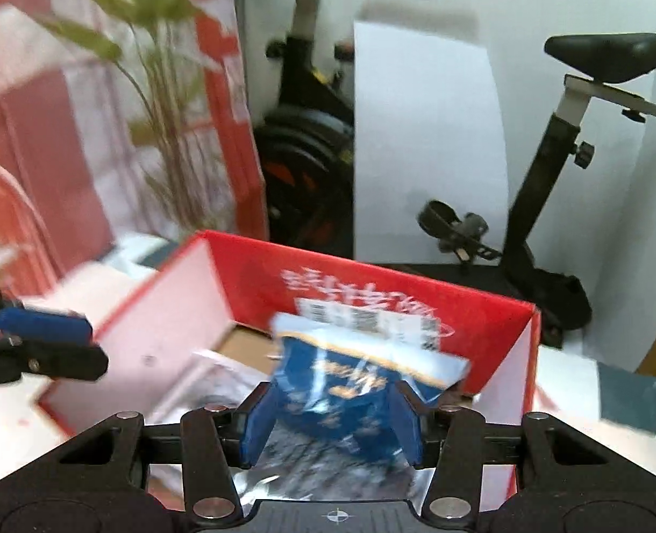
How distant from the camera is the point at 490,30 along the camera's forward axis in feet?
2.688

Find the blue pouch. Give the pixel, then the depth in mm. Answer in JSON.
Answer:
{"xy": [363, 382], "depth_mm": 294}

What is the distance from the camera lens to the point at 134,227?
0.658m

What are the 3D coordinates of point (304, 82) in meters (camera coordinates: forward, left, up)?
(0.849, 0.054, 0.421)

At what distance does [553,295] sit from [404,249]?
0.527 m

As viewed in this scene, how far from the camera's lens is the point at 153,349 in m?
0.330

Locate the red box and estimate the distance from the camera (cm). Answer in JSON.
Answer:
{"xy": [486, 318], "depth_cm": 28.6}

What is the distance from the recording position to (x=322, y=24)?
776mm

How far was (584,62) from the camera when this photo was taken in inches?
20.84

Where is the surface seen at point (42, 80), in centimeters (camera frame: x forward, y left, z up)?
(41.6, 40.1, 27.2)

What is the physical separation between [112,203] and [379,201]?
51.6 cm

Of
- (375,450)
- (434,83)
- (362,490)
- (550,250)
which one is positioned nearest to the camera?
(362,490)

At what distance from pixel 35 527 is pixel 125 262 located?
1.986 feet

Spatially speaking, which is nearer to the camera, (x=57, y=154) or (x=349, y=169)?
(x=57, y=154)

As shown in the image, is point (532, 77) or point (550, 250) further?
point (550, 250)

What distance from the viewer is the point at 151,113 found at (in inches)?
24.28

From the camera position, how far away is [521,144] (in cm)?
93.6

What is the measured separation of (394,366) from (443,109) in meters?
0.663

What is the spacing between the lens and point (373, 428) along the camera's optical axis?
0.278 metres
